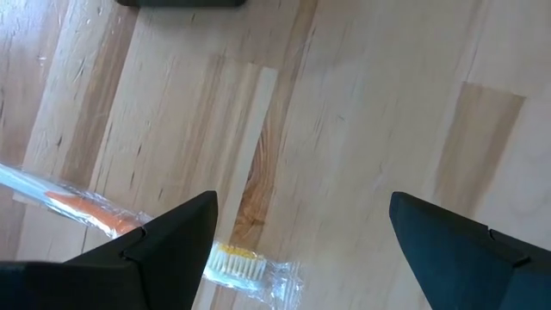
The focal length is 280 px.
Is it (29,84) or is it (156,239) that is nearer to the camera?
(156,239)

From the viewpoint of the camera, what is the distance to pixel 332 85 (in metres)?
0.150

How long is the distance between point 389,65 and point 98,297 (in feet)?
0.504

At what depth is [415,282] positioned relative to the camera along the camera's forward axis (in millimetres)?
144

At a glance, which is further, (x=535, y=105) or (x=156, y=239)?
(x=535, y=105)

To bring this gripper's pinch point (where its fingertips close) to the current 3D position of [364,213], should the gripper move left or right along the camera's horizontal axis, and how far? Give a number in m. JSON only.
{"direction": "right", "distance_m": 0.036}

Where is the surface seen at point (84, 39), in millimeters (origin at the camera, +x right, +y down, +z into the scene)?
(-112, -69, 161)

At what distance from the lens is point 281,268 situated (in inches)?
5.87

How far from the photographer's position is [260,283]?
150 millimetres

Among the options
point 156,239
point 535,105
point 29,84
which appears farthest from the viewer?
point 29,84

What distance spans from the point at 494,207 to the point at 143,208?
0.188m

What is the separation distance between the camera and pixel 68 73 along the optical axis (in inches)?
6.35

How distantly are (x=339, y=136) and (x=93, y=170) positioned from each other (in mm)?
140

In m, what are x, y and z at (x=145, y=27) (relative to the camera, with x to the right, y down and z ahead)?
(-0.076, -0.074, 0.158)

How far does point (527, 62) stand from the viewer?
143 millimetres

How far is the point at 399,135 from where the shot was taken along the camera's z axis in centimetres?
14.7

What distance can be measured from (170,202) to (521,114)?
192 mm

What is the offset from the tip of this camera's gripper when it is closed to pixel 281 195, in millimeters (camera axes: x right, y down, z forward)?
(-8, 1, 41)

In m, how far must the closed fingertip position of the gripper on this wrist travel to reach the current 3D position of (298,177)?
0.041

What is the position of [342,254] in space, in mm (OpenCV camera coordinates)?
(34, 51, 147)

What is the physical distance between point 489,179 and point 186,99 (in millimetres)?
167

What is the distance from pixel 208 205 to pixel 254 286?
3.03 inches

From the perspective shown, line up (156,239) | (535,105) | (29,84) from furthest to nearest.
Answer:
1. (29,84)
2. (535,105)
3. (156,239)

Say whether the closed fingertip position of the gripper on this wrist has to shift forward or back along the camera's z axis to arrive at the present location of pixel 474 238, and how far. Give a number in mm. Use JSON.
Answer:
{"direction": "back", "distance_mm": 43}

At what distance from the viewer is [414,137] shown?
14.6 cm

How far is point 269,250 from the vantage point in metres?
0.150
